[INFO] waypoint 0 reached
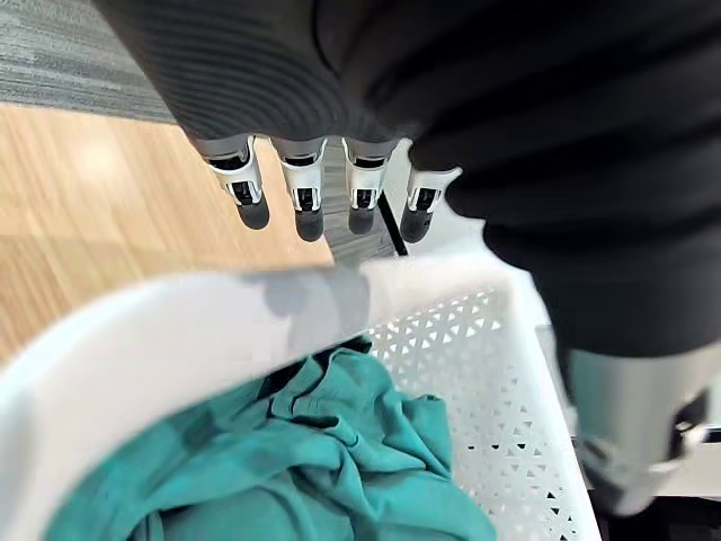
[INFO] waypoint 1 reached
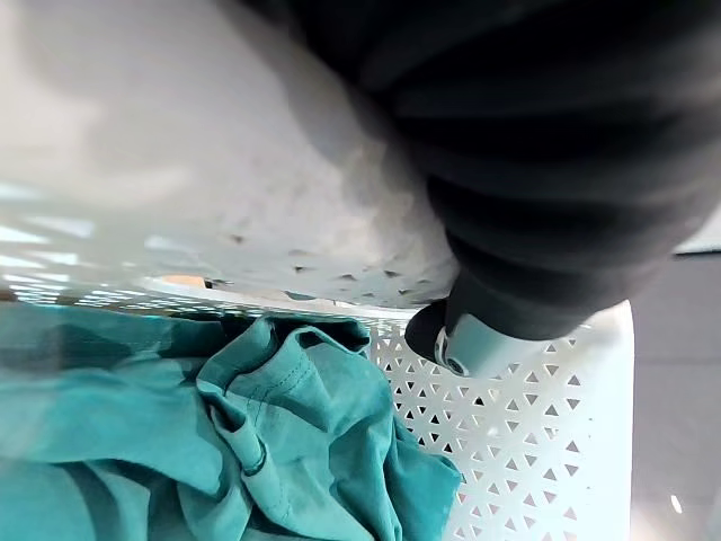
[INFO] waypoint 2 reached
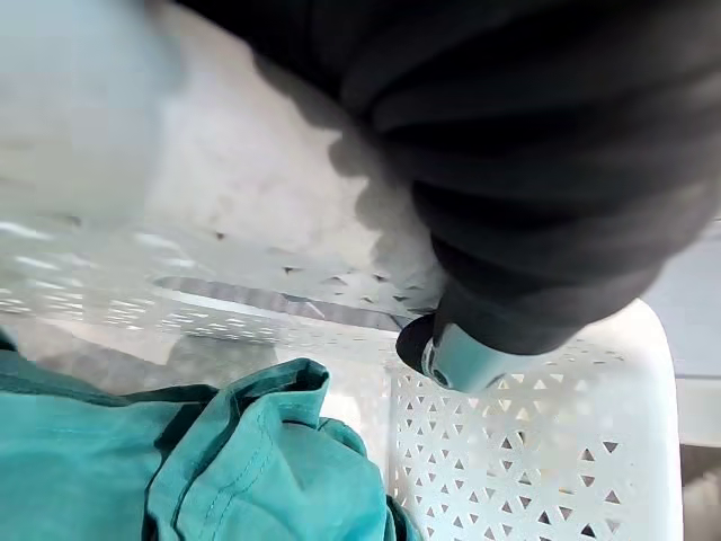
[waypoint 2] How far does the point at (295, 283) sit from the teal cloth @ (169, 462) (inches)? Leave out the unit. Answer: 4.2
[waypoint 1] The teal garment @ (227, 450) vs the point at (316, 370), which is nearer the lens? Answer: teal garment @ (227, 450)
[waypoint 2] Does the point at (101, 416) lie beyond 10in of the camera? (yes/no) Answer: no
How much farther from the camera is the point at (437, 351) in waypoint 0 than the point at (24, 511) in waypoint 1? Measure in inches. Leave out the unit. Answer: 5.4
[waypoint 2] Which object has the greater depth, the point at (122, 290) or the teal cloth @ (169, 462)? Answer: teal cloth @ (169, 462)
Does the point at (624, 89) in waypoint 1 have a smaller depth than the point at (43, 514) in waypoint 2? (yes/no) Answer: yes
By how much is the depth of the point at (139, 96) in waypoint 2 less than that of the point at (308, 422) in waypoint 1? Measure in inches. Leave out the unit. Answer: 4.4
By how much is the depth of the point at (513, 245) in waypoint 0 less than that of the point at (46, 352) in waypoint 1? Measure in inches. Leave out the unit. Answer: 2.2
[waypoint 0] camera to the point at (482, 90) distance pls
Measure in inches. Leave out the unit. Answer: 1.9
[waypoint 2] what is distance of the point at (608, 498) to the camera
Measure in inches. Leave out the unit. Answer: 5.5
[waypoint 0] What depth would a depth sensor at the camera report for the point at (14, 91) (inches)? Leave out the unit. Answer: 20.3
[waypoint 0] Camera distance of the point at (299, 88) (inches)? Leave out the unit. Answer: 2.7
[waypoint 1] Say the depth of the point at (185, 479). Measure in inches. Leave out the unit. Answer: 4.7
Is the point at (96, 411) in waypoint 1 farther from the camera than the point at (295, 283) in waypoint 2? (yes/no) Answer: yes
